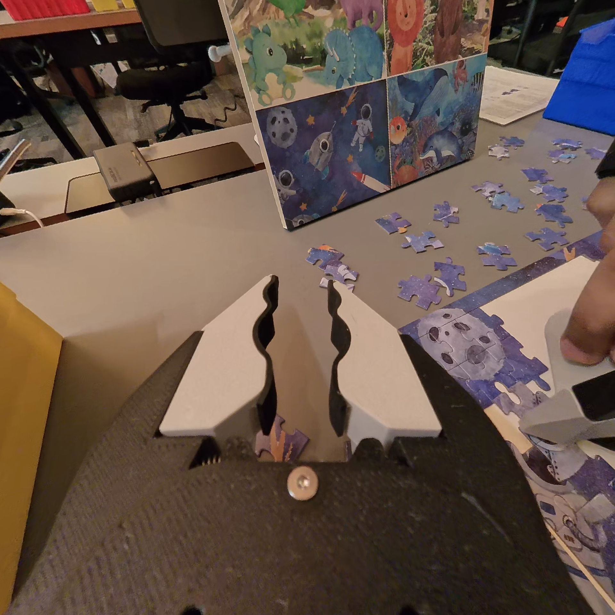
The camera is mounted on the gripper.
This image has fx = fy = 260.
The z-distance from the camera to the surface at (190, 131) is 73 inches.
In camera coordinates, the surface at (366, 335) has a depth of 4 inches.
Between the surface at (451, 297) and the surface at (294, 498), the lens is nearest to the surface at (294, 498).
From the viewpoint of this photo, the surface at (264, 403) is 3 inches away.
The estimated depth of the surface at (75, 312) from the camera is 9 inches.
